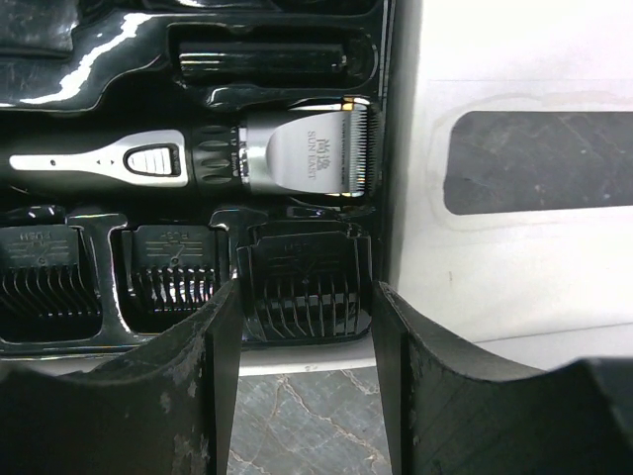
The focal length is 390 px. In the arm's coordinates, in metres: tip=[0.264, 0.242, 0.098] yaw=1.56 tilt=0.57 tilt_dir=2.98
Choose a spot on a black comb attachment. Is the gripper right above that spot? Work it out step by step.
Black comb attachment: pixel (49, 299)
Spot straight below the gripper: (309, 292)
Gap right in the image: about -0.122 m
Gap up in the image: about -0.018 m
Image right, in the arm's axes = (cos(yaw), sin(yaw)) = (cos(1.56), sin(1.56)) = (0.011, 1.000)
Image up, in the arm's axes = (-sin(yaw), cos(yaw)) = (-1.000, 0.011)
Move = gap right * image right + gap up * image up = -0.122 * (0.011, 1.000) + (-0.018) * (-1.000, 0.011) = (0.017, -0.122) m
Target = tip + move = (0.264, 0.242) + (0.017, -0.122) = (0.281, 0.120) m
Length of the move = sqrt(0.017^2 + (-0.122)^2) = 0.123 m
Lined up (within 0.02 m)? 0.123 >= 0.02, so no
